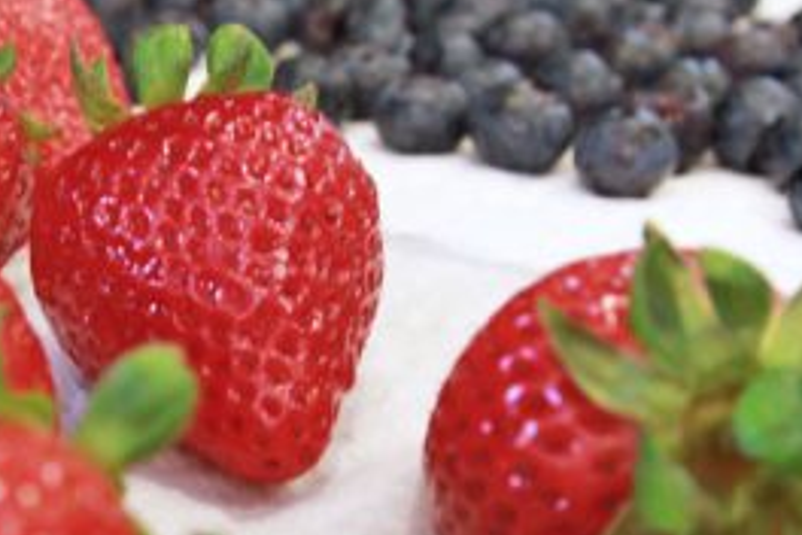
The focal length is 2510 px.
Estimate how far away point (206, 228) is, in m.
0.277
